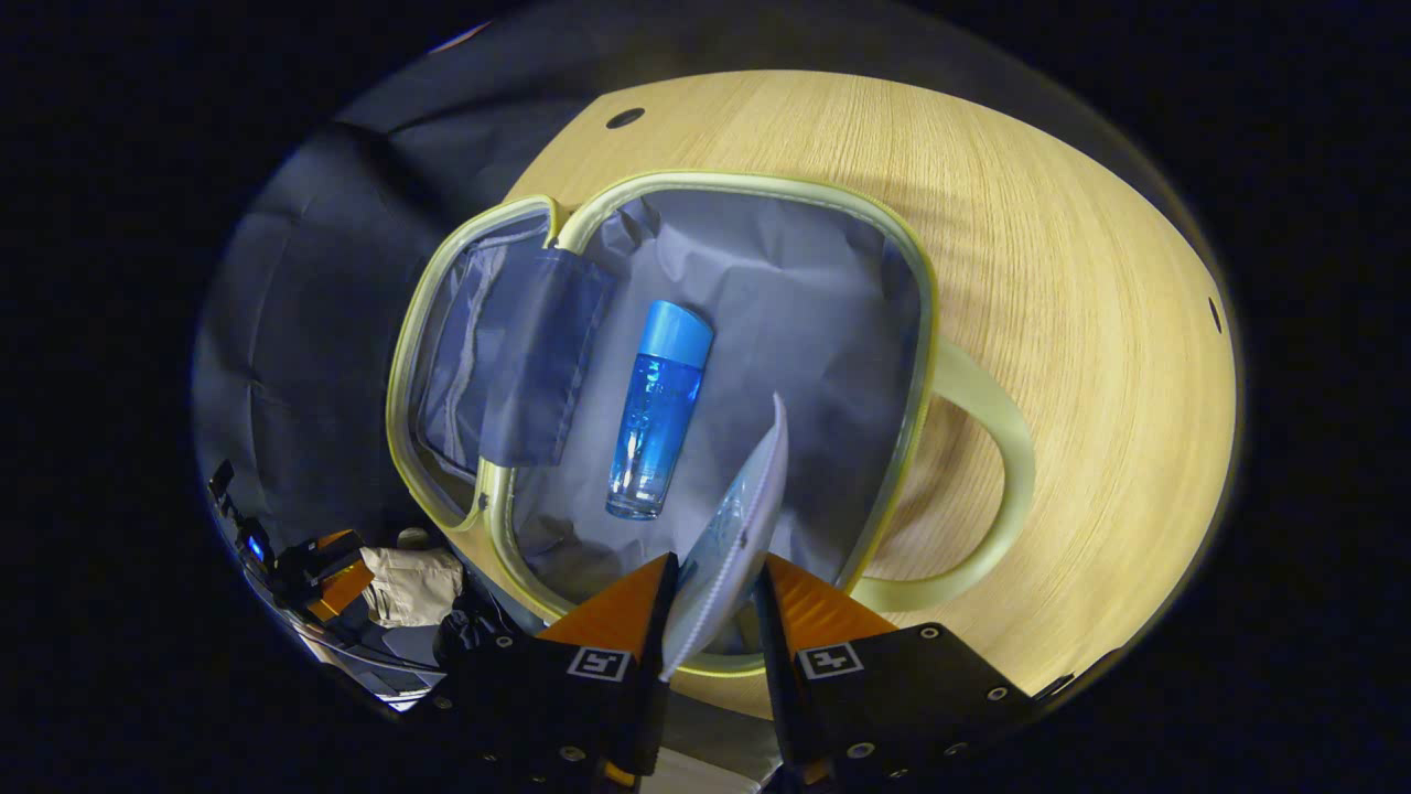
Operator: To pick up the blue bottle, how wide is it across?
Robot: 4.0 cm or so.
